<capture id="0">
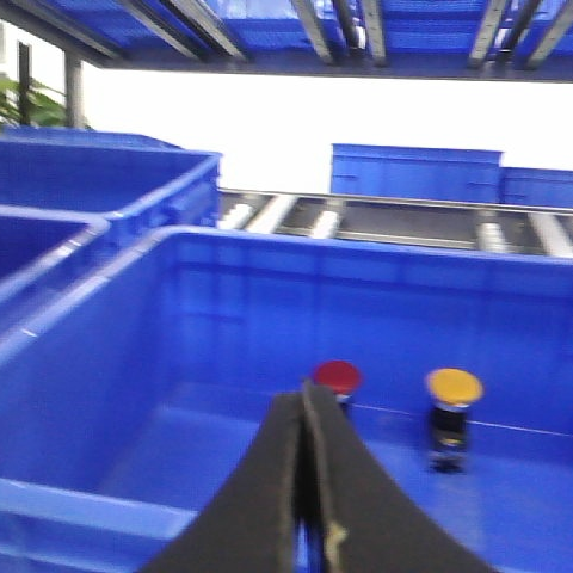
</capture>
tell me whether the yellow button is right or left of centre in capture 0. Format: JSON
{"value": "right"}
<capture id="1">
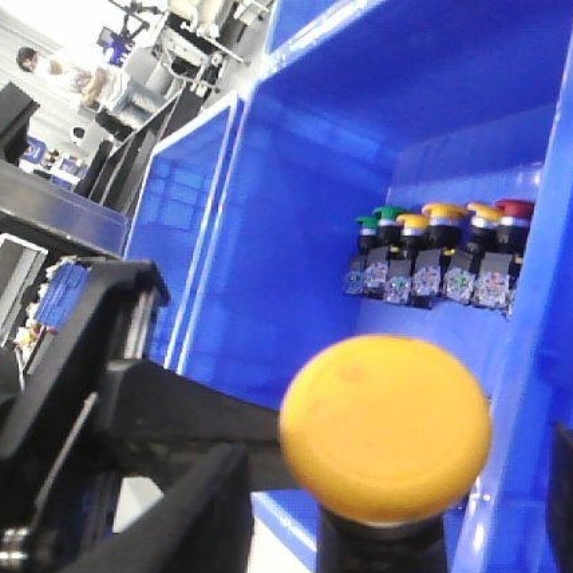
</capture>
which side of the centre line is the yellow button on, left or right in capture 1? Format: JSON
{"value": "right"}
